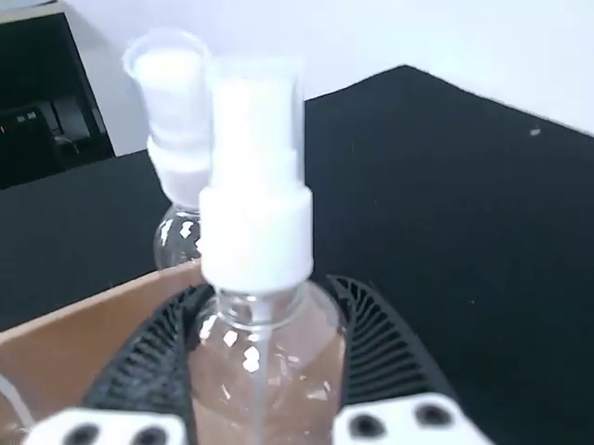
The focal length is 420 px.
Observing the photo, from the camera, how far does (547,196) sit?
0.264m

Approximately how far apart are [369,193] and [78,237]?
0.632ft

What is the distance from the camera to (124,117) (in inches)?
58.98

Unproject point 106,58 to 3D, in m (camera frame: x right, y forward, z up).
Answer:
(-0.589, 1.341, 0.507)

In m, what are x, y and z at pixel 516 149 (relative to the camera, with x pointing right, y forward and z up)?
(0.162, 0.305, 0.050)

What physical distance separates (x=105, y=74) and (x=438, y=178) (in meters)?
1.369

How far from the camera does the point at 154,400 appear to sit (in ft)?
0.265

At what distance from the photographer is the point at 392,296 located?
0.714 feet

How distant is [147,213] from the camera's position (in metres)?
0.283

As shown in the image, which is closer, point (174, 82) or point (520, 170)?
point (174, 82)

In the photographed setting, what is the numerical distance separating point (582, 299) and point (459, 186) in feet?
0.330

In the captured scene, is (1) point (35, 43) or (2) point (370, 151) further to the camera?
(1) point (35, 43)

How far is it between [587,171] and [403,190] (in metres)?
0.121

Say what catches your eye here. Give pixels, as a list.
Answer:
- held bottle [252,251]

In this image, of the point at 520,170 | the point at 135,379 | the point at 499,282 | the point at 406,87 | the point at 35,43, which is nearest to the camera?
the point at 135,379

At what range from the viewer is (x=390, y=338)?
0.097 metres

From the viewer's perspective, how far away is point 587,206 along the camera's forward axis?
0.832 ft

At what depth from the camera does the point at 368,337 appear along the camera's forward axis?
98mm
